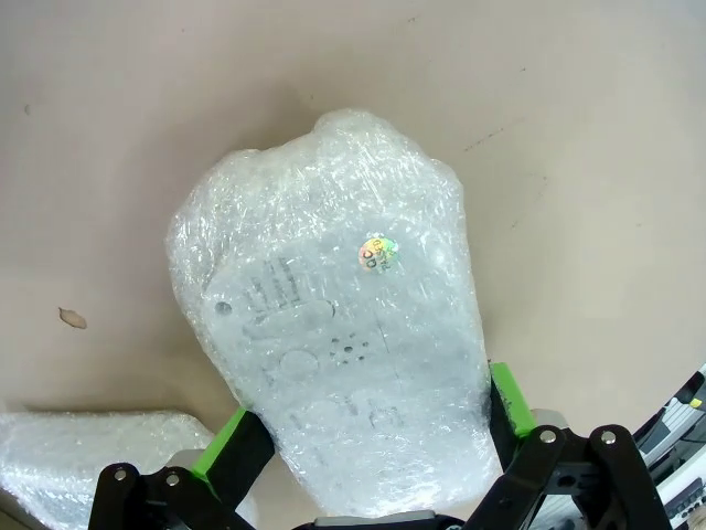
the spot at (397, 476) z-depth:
13.0 cm
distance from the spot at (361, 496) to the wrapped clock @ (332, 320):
8.2 cm
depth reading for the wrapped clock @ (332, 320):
9.9 cm
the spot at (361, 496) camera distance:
13.4 cm
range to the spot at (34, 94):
11.2 cm
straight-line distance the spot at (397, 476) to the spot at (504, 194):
11.4 cm
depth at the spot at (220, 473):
9.6 cm
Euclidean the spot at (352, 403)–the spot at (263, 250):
5.3 cm
